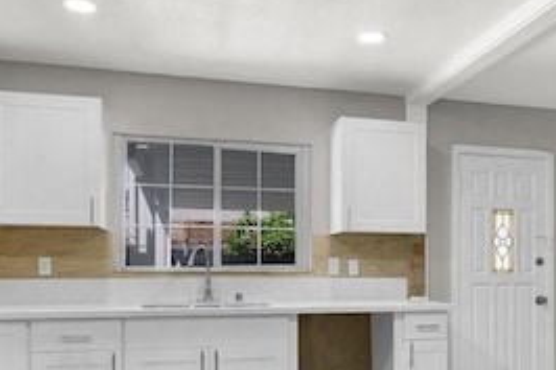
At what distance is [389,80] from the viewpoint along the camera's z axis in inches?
168

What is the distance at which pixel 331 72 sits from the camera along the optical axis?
413 centimetres

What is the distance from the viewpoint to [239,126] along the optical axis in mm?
4348

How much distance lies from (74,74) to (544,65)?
3086 mm

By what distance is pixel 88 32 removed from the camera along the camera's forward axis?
11.9 feet

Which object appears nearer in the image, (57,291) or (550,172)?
(57,291)

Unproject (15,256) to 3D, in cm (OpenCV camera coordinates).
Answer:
(-166, 48, 395)

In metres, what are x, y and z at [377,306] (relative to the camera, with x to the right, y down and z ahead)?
(0.64, 0.79, 3.73)

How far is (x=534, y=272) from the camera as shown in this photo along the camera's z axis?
468 cm

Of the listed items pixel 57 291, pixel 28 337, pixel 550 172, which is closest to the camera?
pixel 28 337

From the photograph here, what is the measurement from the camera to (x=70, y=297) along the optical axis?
3.97 metres

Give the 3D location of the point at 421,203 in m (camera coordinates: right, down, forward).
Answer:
(1.02, 0.15, 4.17)

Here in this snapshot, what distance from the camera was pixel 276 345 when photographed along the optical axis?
352 cm

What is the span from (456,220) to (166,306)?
231cm

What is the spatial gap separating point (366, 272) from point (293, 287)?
1.86 feet

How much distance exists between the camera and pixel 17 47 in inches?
152

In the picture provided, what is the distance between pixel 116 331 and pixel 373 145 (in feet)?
6.82

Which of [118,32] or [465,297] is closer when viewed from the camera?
[118,32]

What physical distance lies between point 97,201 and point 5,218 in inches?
20.5

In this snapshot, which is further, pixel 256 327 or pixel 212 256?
pixel 212 256

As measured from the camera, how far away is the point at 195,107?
14.2ft

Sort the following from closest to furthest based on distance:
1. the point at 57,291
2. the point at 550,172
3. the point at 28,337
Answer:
the point at 28,337
the point at 57,291
the point at 550,172

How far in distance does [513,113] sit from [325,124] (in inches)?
64.0
